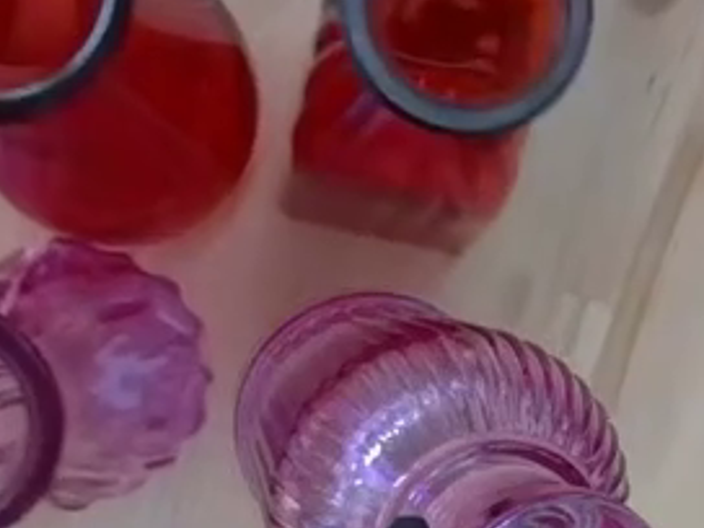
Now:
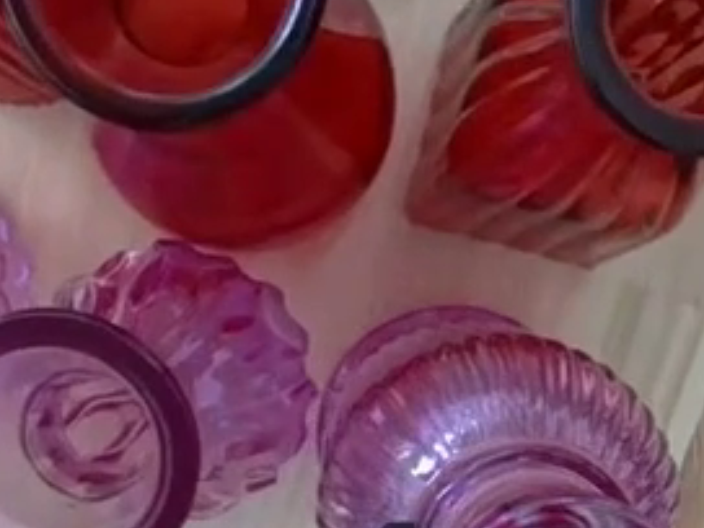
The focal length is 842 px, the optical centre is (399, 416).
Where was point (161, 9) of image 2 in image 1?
[1, 13]
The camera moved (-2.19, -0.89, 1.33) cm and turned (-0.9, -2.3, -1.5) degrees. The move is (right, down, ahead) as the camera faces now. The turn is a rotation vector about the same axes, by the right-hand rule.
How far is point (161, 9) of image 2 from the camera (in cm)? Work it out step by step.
In image 1: (1, 13)
Lens distortion: small
Without the rotation = (1, 13) rotated by (0.9, 2.3, 1.5) degrees = (49, -6)
Disparity in x = 49 − 161 = -112 px
Pixels from centre = 49 − 399 = -350 px
Depth = (focal length × move right − pixels from centre × move ahead) ÷ disparity = (842 × (-2.19) − (-350) × 1.33) ÷ (-112) = (-1843.98 − (-465.5)) ÷ (-112) = -1378.48 ÷ (-112) = 12.3 cm
